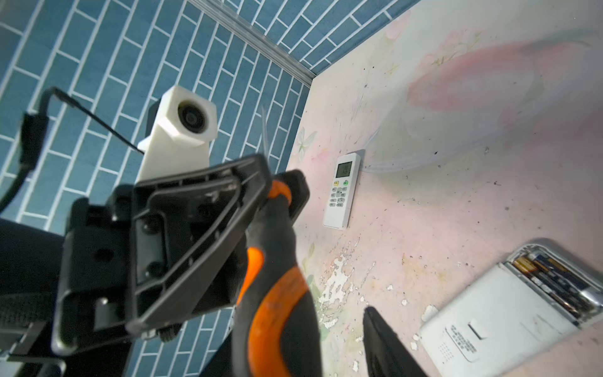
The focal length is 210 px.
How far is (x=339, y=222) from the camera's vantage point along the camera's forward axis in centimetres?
36.2

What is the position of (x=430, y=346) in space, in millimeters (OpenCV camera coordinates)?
(120, 135, 206)

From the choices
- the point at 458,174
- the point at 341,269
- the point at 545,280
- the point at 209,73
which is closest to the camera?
the point at 545,280

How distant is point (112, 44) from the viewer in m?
0.479

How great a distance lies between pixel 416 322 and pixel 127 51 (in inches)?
29.32

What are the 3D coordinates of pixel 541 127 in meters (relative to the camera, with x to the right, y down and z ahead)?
(0.218, -0.062, 0.198)

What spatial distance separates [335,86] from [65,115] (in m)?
0.599

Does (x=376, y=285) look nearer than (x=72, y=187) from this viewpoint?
Yes

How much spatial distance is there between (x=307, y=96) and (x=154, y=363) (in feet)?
2.722

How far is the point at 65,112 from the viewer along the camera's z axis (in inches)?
17.71

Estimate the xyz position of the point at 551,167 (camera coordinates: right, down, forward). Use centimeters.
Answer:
(21.3, -2.5, 18.5)

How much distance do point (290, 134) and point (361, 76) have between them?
1.026 ft

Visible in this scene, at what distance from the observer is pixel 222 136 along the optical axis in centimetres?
60.9

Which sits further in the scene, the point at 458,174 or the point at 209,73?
the point at 209,73

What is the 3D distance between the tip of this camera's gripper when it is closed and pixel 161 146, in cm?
12.6

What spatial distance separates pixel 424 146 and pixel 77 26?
2.356ft

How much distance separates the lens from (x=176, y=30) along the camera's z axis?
0.537 metres

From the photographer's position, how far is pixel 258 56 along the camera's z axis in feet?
2.114

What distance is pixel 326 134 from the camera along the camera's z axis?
20.05 inches

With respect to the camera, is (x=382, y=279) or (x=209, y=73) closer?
(x=382, y=279)

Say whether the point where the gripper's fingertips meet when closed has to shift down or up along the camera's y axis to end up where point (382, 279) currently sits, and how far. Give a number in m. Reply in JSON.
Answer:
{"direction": "down", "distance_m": 0.052}

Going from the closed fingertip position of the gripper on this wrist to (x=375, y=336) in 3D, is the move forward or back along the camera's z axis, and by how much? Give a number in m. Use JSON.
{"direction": "back", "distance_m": 0.019}

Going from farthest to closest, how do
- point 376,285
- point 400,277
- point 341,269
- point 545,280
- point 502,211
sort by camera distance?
point 341,269
point 376,285
point 400,277
point 502,211
point 545,280

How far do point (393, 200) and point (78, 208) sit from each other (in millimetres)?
311

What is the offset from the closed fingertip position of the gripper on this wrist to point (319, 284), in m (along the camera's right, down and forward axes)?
(0.024, 0.096, 0.288)

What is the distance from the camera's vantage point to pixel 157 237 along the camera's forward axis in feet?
0.338

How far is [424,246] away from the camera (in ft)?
0.831
